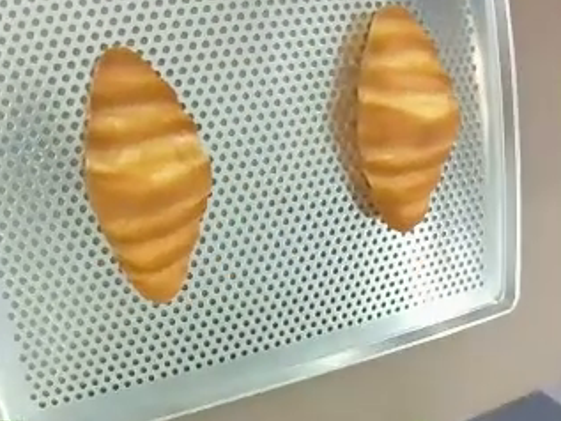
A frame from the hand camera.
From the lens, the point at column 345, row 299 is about 447 mm away.
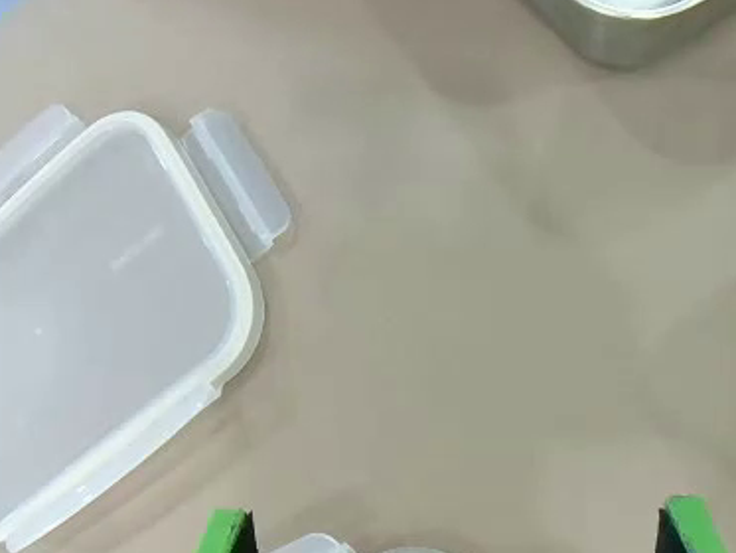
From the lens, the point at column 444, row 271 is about 257 mm away.
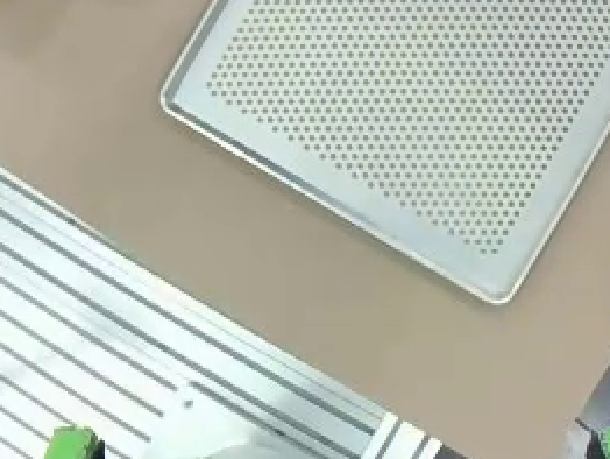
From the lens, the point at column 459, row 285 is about 625 mm away.
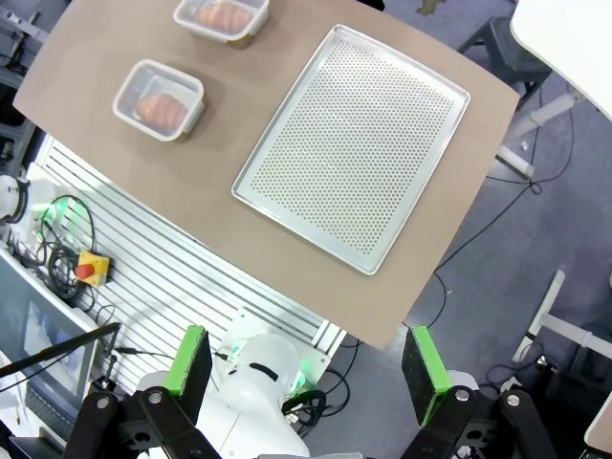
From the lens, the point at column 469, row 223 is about 1448 mm away.
